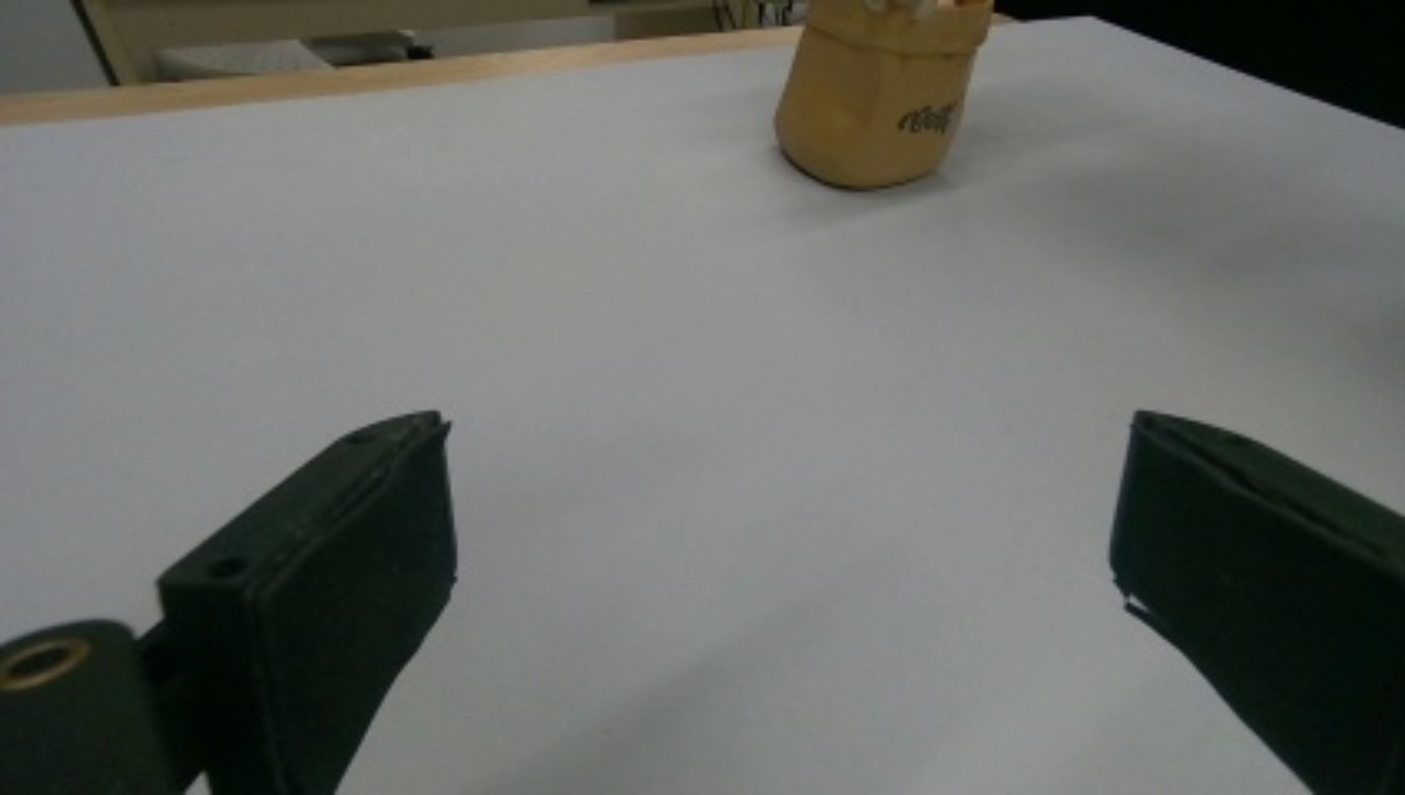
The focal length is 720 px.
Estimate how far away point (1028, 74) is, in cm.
47.9
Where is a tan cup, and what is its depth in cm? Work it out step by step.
Location: (879, 67)
Edges: (796, 57), (961, 108)
Apparent span = √((961 - 796)² + (108 - 57)²) = 173 px
Physical span ≈ 7.6 cm
Depth = focal length · physical span / apparent span = 720 · 7.6 / 173 = 31.6 cm
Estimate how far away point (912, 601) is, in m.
0.166
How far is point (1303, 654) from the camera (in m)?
0.067
